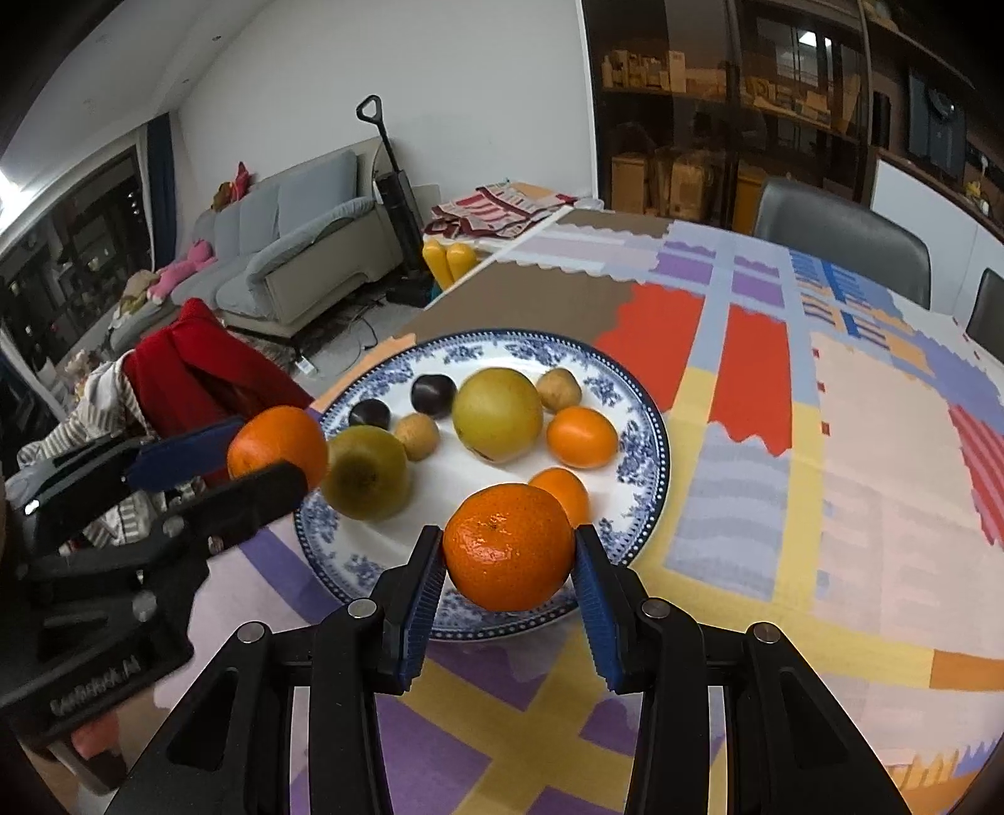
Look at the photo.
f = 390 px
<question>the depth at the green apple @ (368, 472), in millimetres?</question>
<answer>174 mm</answer>
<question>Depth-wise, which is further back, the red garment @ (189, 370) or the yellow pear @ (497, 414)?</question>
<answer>the red garment</answer>
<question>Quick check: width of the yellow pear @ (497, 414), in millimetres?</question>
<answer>46 mm</answer>
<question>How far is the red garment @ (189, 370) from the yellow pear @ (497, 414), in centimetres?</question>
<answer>39.1 cm</answer>
